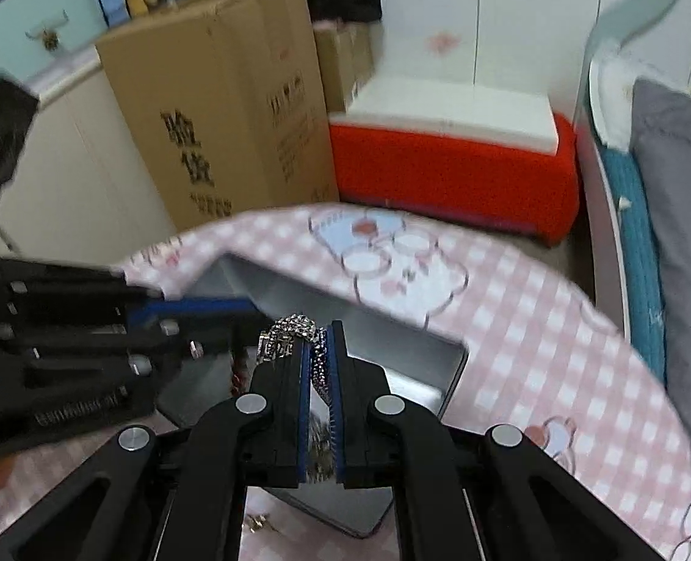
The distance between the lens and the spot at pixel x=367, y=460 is 72 mm.
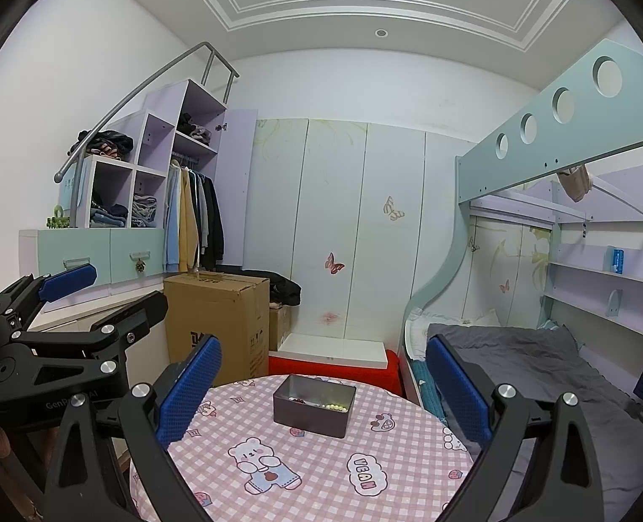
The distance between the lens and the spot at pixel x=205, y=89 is 1234 mm.
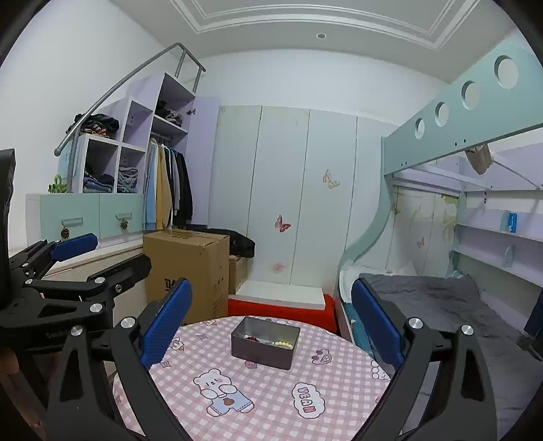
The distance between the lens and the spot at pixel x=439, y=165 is 1347 mm.
